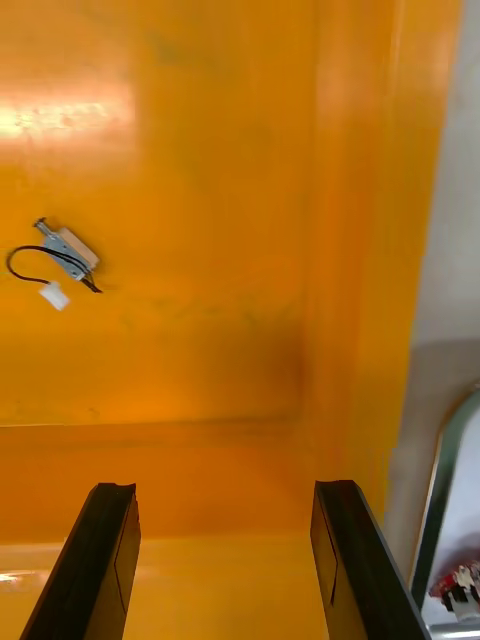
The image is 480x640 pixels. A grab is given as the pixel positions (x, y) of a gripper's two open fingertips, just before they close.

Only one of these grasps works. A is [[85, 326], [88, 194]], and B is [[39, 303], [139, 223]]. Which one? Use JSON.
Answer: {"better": "B", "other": "slips"}

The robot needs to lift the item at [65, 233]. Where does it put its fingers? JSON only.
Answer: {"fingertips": [[58, 289], [93, 219]]}

